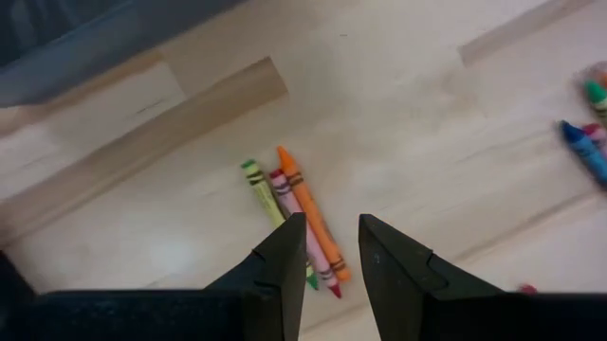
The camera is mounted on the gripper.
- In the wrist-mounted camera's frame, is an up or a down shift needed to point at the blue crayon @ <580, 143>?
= up
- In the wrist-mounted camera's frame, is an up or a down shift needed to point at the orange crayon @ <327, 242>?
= down
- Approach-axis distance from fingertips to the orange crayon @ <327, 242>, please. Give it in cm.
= 6.5
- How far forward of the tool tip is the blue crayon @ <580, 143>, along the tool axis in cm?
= 7.7
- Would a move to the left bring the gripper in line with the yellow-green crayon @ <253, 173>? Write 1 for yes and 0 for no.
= 1
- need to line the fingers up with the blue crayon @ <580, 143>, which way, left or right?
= right
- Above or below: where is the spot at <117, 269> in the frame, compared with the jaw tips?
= below
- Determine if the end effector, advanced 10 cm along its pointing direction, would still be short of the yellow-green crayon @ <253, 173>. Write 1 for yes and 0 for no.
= 0
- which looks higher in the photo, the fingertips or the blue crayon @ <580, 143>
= the blue crayon @ <580, 143>
